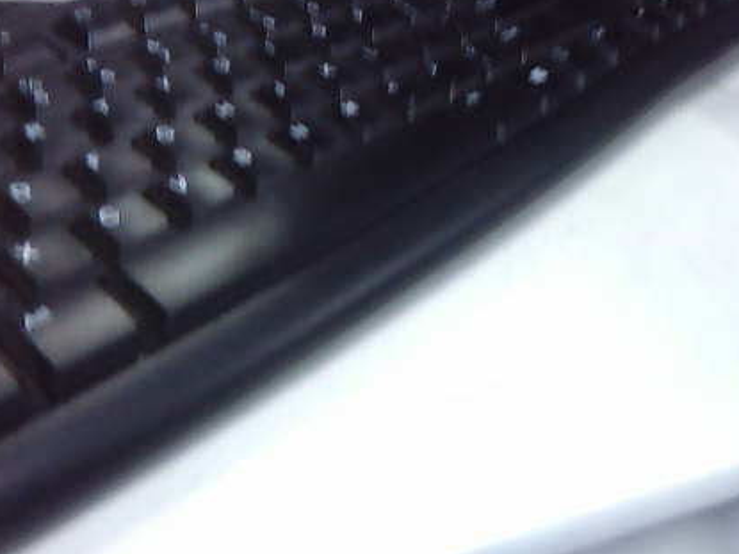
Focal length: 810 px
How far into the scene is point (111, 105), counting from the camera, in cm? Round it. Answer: 22 centimetres
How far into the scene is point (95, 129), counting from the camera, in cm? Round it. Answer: 21 centimetres
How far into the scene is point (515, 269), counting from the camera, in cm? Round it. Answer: 23 centimetres
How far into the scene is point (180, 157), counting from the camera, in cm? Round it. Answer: 21 centimetres
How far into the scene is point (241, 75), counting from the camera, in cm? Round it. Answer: 24 centimetres
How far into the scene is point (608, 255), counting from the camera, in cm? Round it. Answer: 24 centimetres
